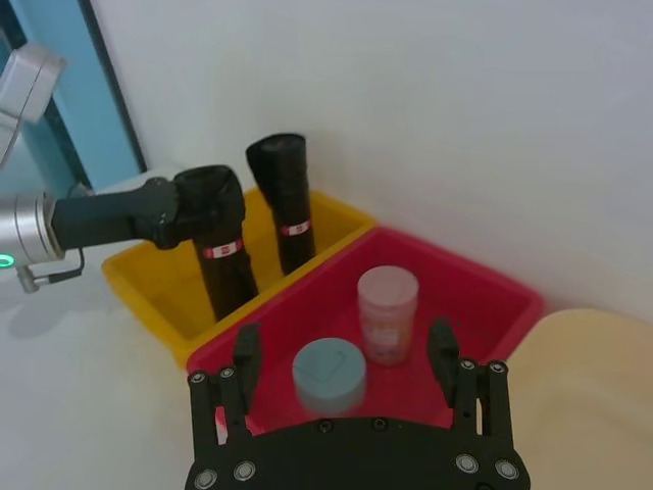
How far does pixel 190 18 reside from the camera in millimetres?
507

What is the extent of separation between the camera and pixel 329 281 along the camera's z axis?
381 mm

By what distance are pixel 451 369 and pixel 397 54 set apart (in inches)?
10.92

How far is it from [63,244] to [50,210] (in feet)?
0.091

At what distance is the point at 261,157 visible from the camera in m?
0.373

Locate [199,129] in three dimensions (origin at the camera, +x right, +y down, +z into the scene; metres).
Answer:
(-0.203, -0.183, 0.629)

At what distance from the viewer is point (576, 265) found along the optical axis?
313mm

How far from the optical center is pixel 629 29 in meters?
0.225

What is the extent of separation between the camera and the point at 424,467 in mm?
99

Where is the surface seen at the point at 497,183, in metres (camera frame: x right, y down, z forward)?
(0.139, -0.051, 0.328)

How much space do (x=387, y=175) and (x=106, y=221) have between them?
0.258 meters

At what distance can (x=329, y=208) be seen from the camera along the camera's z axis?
466mm

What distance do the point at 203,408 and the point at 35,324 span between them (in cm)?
41.2

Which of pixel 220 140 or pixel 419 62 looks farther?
pixel 220 140

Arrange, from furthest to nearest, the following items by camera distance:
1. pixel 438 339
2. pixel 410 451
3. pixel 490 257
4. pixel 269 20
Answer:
pixel 269 20 > pixel 490 257 > pixel 438 339 > pixel 410 451

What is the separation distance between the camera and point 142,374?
0.376m

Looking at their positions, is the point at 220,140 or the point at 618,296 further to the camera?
the point at 220,140

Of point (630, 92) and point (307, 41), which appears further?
point (307, 41)

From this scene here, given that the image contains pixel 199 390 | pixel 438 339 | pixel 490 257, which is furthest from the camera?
pixel 490 257

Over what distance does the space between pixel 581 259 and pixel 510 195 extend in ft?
0.237

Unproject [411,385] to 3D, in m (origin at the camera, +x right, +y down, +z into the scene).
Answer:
(0.071, 0.120, 0.342)

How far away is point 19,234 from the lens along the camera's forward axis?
295 mm

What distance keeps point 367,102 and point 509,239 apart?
180 millimetres
